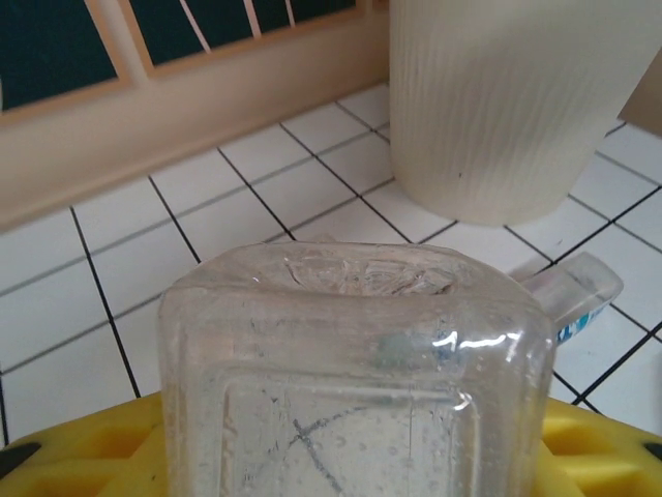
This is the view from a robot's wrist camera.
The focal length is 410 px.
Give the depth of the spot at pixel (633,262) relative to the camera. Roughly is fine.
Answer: approximately 0.41 m
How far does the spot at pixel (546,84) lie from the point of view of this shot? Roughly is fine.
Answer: approximately 0.31 m
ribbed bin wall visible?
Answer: yes
